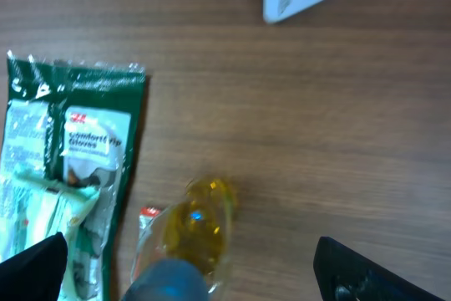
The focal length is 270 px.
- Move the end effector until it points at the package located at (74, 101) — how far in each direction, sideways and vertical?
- 10.8 cm to the left and 0.8 cm up, then it's aligned.
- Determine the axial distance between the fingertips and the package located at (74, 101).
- It's 17.3 cm.
